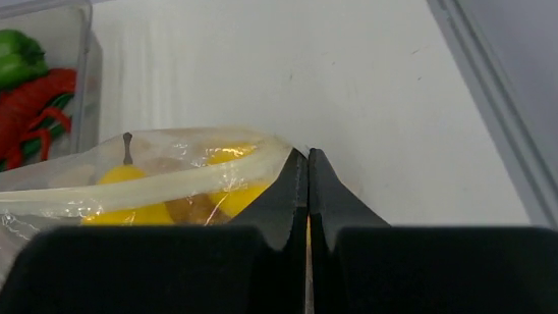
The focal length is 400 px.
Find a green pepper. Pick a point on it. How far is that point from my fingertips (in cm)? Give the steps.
Where the fingertips would meet: at (307, 158), depth ≈ 14.9 cm
Green pepper: at (8, 56), depth ≈ 49.1 cm
Ahead = object depth − fingertip depth = 49.1 − 14.9 = 34.2 cm
Right of the fingertips ≈ -37.7 cm
Down from the fingertips ≈ -8.1 cm
Distance = √(ahead² + right² + down²) = √(34.2² + (-37.7)² + (-8.1)²) = 51.5 cm
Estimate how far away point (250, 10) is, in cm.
61.2
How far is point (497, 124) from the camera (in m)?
0.49
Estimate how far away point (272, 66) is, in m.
0.55
